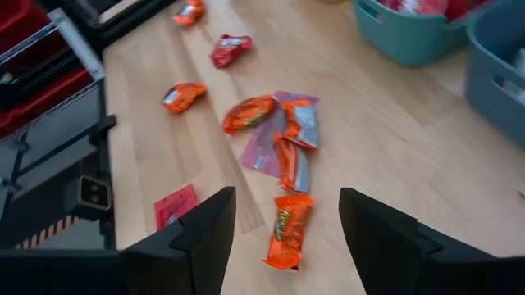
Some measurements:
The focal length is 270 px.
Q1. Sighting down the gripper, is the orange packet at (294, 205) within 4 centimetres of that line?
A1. no

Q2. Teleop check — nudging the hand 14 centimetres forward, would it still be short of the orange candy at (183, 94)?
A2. yes

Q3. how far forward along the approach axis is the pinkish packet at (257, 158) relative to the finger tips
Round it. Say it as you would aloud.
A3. nineteen centimetres

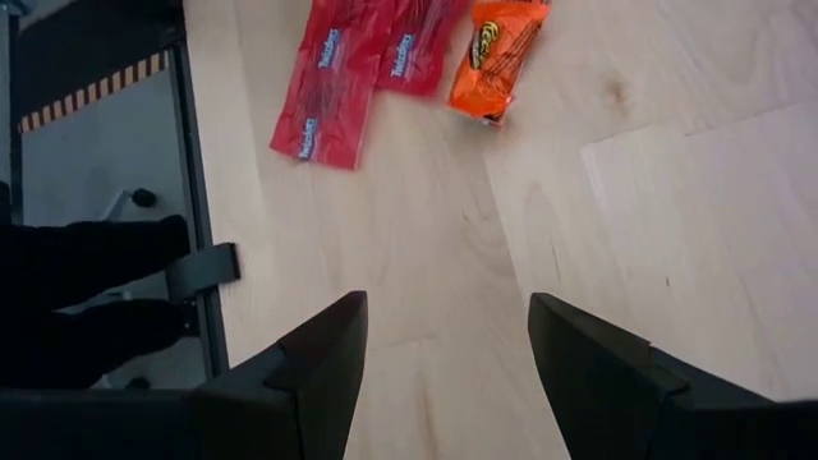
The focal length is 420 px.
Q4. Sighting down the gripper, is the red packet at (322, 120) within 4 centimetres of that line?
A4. no

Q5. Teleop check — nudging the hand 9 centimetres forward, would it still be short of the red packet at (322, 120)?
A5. yes

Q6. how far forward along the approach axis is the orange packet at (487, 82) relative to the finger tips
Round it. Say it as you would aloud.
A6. twelve centimetres

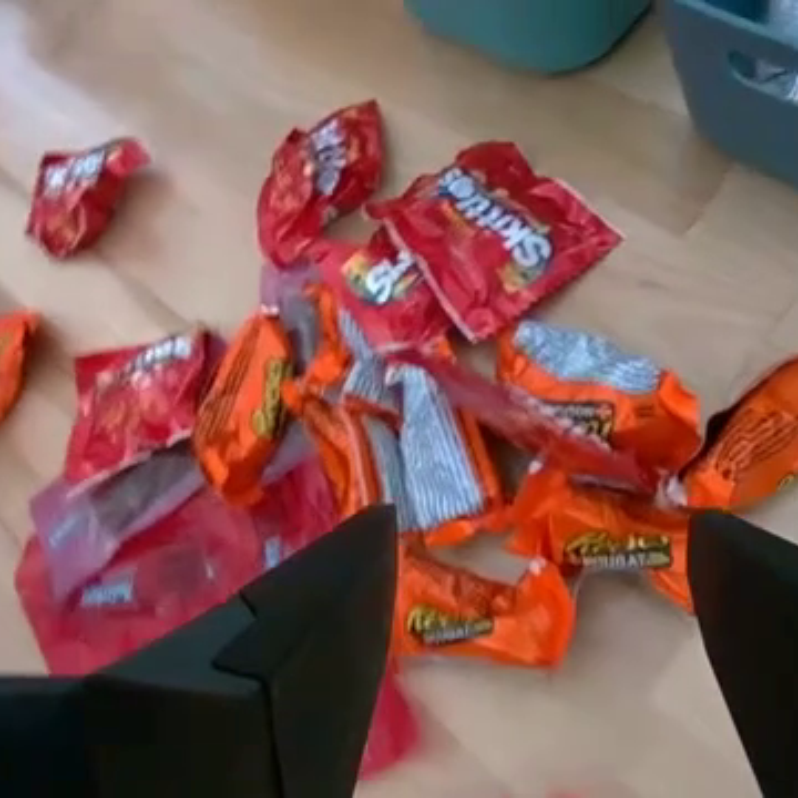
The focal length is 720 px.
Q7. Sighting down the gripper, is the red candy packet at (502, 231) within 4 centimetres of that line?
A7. yes

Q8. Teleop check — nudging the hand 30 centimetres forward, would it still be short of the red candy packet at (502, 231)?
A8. no

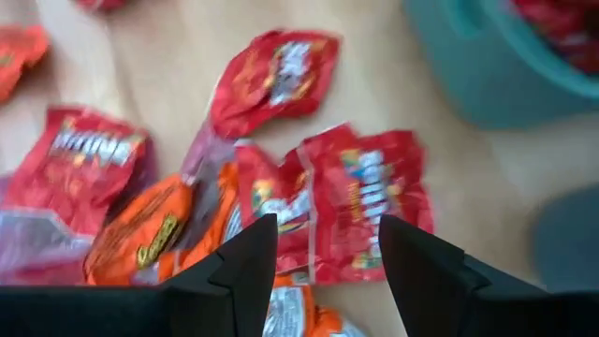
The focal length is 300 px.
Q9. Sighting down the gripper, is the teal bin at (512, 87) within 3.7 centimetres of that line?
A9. no

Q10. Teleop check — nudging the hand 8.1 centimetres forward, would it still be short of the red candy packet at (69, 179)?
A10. no

